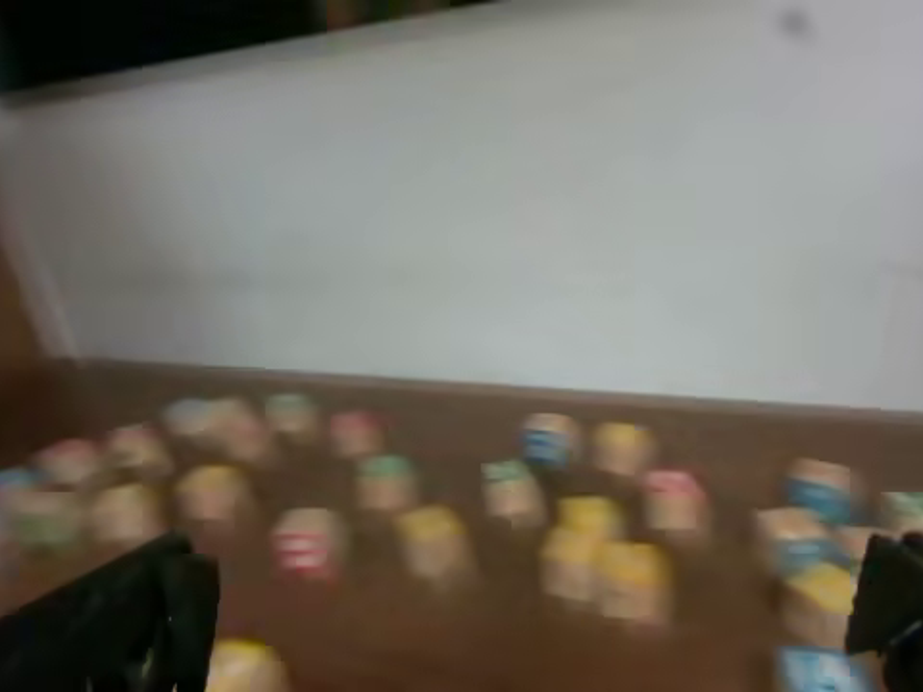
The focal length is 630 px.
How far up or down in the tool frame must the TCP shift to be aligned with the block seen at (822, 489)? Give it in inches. down by 7.7
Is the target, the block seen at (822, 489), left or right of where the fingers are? right
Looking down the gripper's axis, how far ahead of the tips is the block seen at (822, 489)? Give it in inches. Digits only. 10.9
